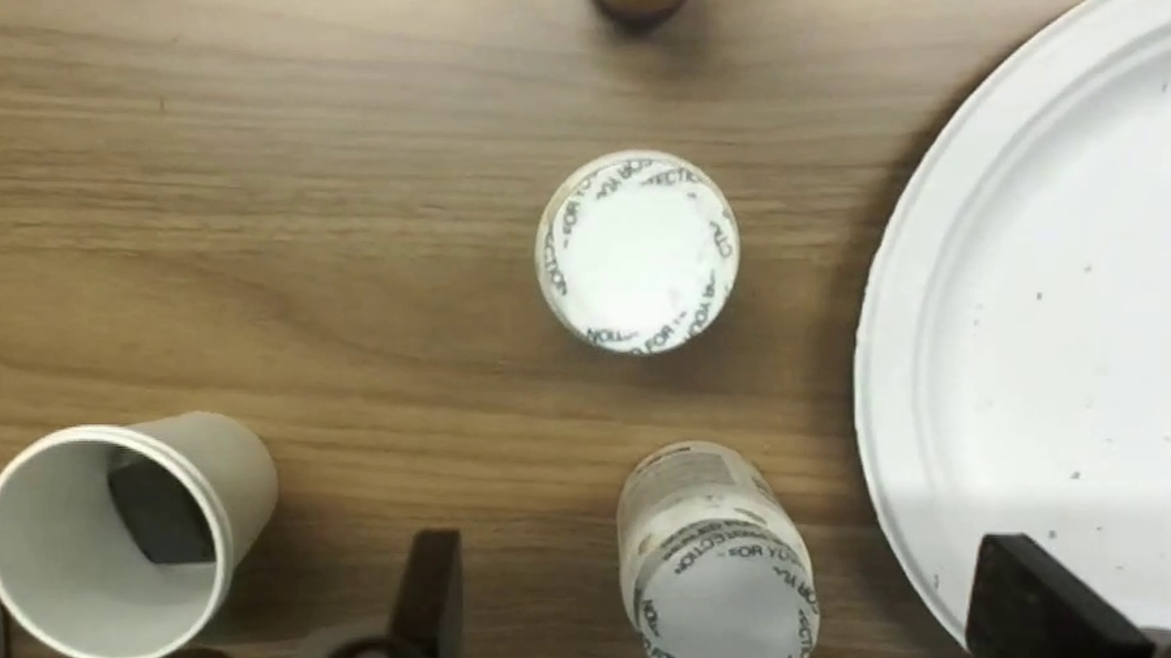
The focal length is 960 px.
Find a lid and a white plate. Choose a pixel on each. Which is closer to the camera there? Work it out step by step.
Lid: pixel (636, 236), depth ≈ 19.4 cm
White plate: pixel (1112, 354), depth ≈ 27.3 cm
Compare the depths: 19.4 < 27.3
Answer: lid
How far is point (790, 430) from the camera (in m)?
0.28
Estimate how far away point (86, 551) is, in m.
0.27
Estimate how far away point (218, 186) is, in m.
0.28
